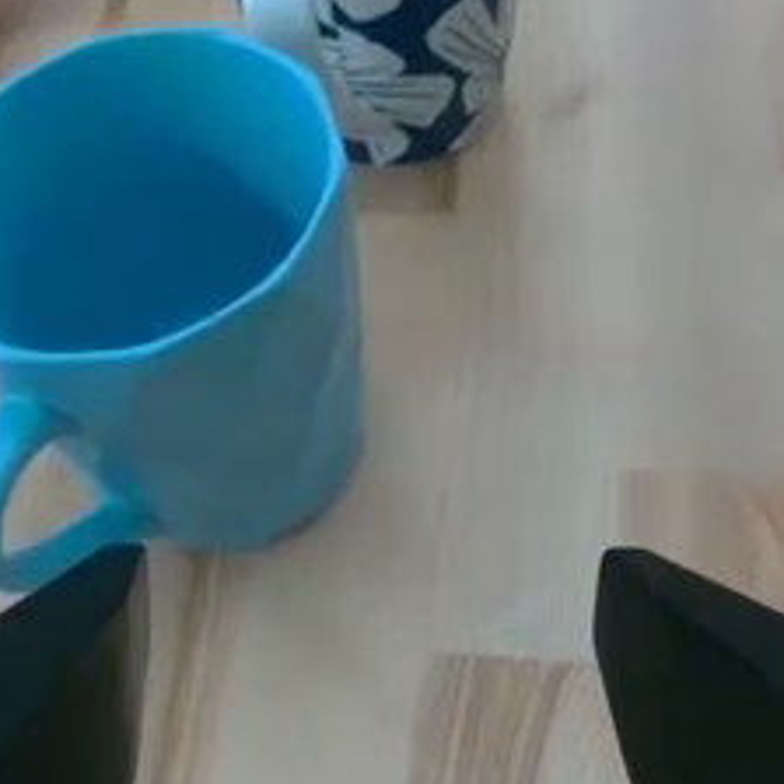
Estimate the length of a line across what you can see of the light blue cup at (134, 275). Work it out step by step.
True size ≈ 11.1 cm
Opposite edges: (106, 39), (166, 536)
Apparent size = √((166 − 106)² + (536 − 39)²) = 501 px
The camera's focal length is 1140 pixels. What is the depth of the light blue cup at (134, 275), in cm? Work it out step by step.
Distance from the camera = focal length × true size ÷ apparent size = 1140 × 11.1 ÷ 501 = 25.3 cm
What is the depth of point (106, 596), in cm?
9.2
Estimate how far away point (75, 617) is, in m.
0.088
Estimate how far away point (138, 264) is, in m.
0.286
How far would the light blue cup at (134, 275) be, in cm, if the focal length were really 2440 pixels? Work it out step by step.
Distance from the camera = focal length × true size ÷ apparent size = 2440 × 11.1 ÷ 501 = 54.1 cm
